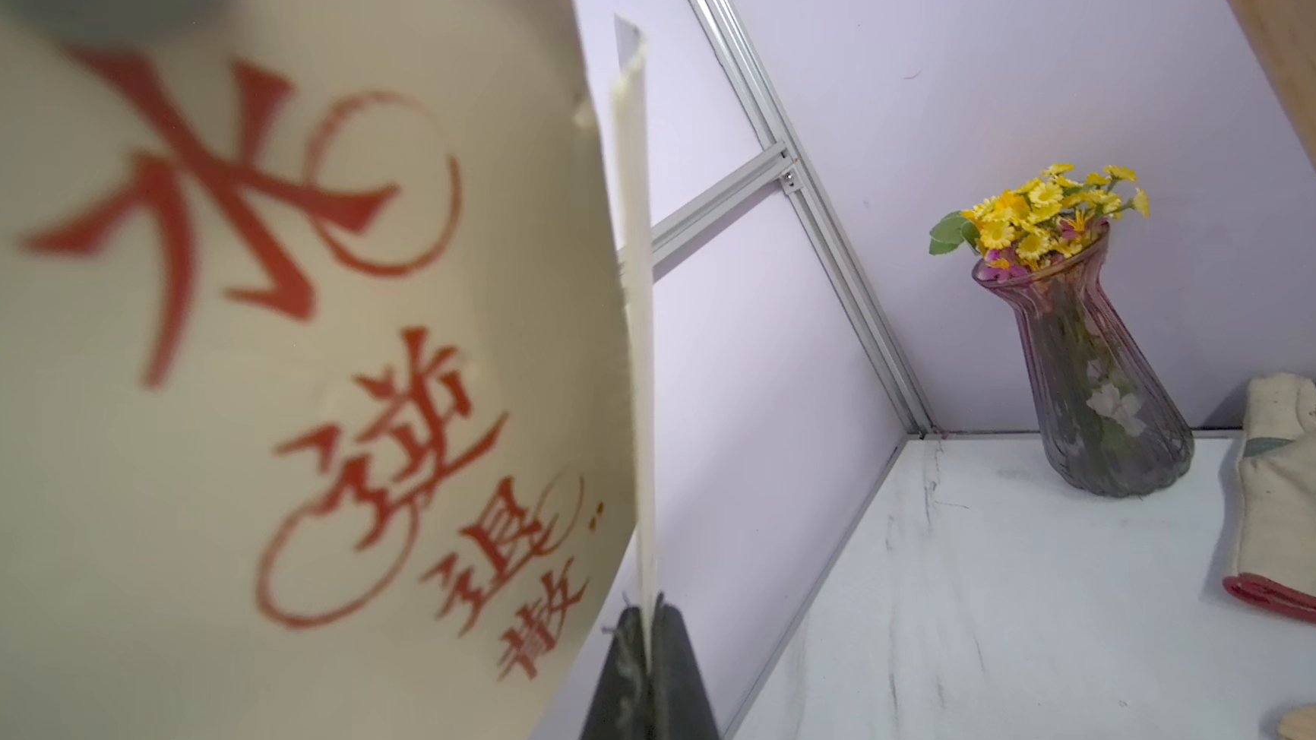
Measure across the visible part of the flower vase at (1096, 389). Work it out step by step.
Actual size ≈ 20.9 cm
Edges: (1047, 267), (1139, 495)
Size in the image = √((1139 - 1047)² + (495 - 267)²) = 246 px
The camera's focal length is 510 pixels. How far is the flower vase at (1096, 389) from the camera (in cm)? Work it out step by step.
Depth = focal length · actual size / size in the image = 510 · 20.9 / 246 = 43.3 cm
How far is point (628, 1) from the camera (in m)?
0.548
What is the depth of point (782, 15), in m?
0.562
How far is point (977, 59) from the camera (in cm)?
47.1
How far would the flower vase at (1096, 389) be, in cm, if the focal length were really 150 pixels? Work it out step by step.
Depth = focal length · actual size / size in the image = 150 · 20.9 / 246 = 12.7 cm
